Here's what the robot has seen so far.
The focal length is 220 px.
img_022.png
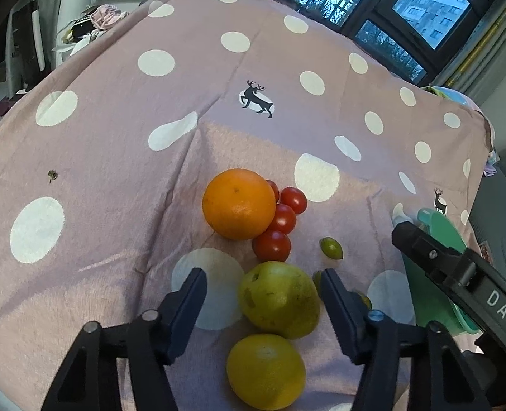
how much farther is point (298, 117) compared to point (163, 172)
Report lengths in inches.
7.7
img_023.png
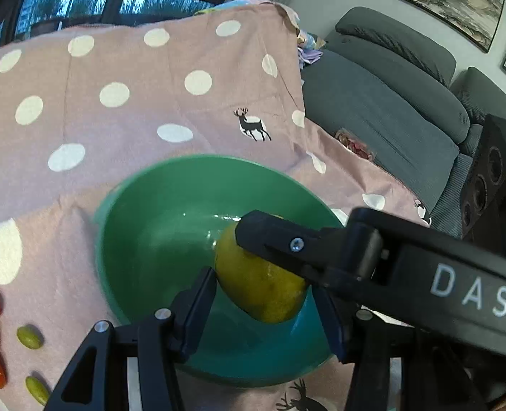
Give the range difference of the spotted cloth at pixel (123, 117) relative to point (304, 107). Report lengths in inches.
-10.0
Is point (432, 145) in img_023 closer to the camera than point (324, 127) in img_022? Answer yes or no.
No.
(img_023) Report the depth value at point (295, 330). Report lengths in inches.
6.7
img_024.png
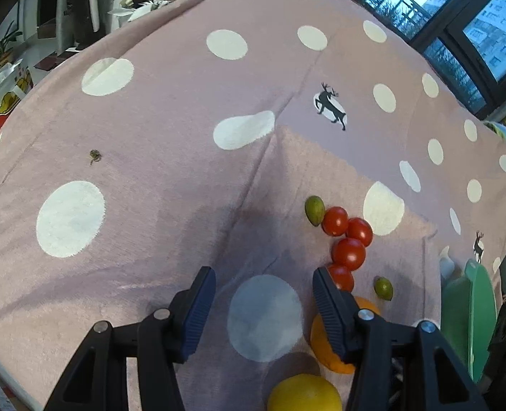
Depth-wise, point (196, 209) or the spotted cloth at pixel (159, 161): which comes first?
point (196, 209)
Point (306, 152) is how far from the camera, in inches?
8.6
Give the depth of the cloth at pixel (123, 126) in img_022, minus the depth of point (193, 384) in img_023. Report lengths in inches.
4.7
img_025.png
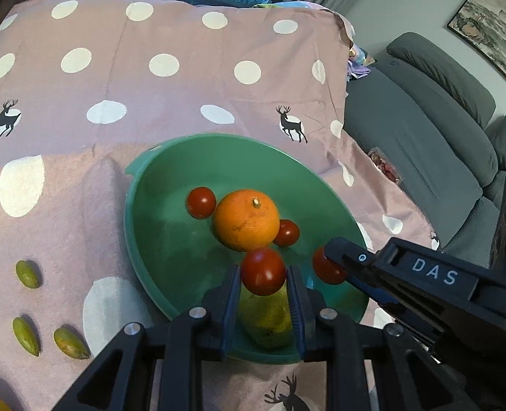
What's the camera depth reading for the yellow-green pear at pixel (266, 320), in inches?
5.4
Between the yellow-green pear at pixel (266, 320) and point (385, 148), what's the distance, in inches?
23.7
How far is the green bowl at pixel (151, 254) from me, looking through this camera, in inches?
6.3
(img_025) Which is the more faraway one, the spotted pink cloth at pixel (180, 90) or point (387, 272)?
spotted pink cloth at pixel (180, 90)
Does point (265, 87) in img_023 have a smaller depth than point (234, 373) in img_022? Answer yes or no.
No.
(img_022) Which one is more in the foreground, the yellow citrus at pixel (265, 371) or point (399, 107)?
yellow citrus at pixel (265, 371)
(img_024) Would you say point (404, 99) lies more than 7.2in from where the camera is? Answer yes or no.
Yes.
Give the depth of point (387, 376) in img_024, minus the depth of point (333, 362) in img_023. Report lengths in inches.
-4.9
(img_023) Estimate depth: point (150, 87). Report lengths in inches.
15.6
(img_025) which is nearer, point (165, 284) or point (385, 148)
point (165, 284)
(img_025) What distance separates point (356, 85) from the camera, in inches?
24.6
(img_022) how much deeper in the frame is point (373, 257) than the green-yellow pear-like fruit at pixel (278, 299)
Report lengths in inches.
3.7
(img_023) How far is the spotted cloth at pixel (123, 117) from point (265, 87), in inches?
13.4
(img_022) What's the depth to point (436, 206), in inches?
18.8
